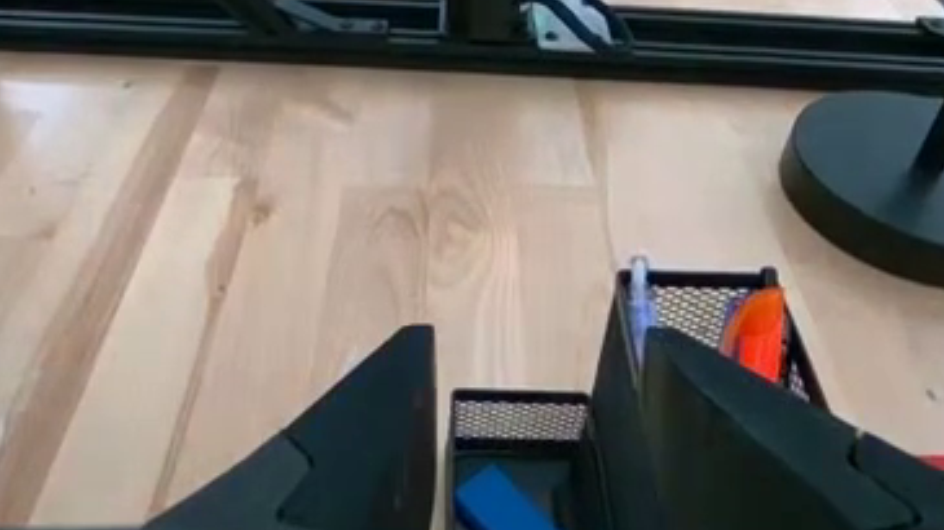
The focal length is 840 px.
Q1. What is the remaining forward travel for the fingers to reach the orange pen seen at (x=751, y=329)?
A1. about 119 millimeters

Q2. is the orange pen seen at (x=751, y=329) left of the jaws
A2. no

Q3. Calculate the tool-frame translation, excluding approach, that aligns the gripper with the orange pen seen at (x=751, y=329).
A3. 75 millimeters to the right and 60 millimeters down

